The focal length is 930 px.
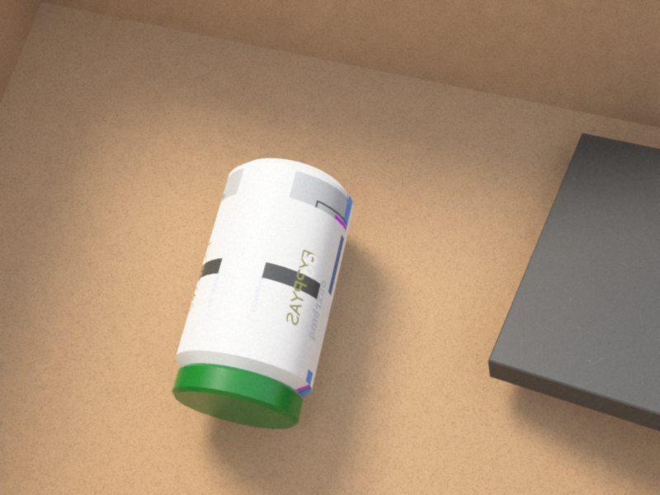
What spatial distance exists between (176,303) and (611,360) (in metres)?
0.245

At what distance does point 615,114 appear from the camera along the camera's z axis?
1.949ft

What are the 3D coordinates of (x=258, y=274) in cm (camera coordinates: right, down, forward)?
(-3.6, 1.4, 47.2)

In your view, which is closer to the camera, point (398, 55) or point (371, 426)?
point (371, 426)

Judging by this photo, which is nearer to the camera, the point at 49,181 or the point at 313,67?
the point at 49,181

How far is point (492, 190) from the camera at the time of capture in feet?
1.891

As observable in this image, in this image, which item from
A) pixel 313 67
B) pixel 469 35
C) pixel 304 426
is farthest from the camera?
pixel 313 67

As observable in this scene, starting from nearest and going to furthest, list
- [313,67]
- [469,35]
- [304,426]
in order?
[304,426]
[469,35]
[313,67]

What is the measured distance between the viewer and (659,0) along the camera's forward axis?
0.490 metres

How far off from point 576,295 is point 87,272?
28.2 centimetres

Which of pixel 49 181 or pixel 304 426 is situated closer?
pixel 304 426

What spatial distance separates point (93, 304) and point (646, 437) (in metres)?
0.325

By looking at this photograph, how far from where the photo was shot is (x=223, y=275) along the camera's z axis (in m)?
0.477

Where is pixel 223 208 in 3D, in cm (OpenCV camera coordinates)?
(-5.8, -2.1, 50.5)

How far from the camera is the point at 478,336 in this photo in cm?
54.0

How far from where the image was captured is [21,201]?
22.21 inches

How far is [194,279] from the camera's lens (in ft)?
1.799

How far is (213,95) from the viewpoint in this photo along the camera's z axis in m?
0.596

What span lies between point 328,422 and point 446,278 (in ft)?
0.367

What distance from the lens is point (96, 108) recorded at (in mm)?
590

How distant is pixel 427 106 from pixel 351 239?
106 millimetres

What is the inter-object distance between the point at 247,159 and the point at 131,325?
12.6cm

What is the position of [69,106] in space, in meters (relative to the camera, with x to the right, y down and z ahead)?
(-0.166, -0.090, 0.590)
